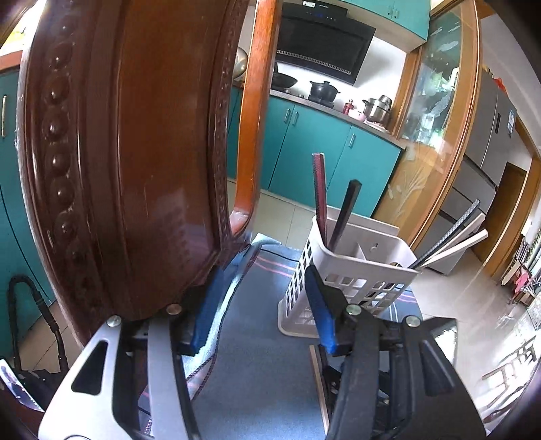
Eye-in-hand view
Looking at this photo, what's the depth of the dark red chopstick at (320, 193)? (Unit: centimeters) Tell me briefly.
Answer: Approximately 21.2 centimeters.
What's the length of the vector from the dark red chopstick at (320, 193) to the white slotted utensil basket at (351, 270)? (Unit: centimeters) Tell me briefly.
Answer: Straight line: 8.6 centimeters.
Guess how far the black chopstick at (344, 213) is from the lens. (Unit: centimeters) Tell me briefly.
Answer: Around 14.8 centimeters.
For my depth test, please say which of the white slotted utensil basket at (351, 270) and pixel (155, 88) is the farther object. Tell me briefly.
Answer: It would be the white slotted utensil basket at (351, 270).
What depth would a depth sensor at the camera report for pixel (357, 266)? (Unit: centimeters) Tell me briefly.
Answer: Close to 18.2 centimeters.
depth of pixel (210, 244)
(Unit: centimeters) Tell me briefly.
Answer: That's 20.9 centimeters.
Which is the closer of the two, pixel (249, 330) or pixel (144, 222)? Tell me briefly.
Answer: It's pixel (144, 222).
